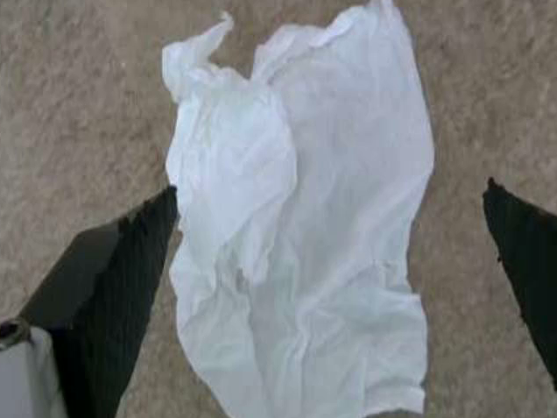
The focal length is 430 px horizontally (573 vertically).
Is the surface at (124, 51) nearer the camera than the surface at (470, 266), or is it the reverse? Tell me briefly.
That would be the surface at (470, 266).
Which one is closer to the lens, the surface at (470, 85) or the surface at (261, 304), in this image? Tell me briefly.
The surface at (261, 304) is closer.
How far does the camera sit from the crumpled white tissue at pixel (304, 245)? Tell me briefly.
Roughly 133 millimetres.
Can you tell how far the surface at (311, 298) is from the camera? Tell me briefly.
132 millimetres, roughly.
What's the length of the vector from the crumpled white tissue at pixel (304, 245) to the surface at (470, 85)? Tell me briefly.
They're about 76 millimetres apart.
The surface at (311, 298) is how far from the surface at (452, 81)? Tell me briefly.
About 79 millimetres, straight-line.
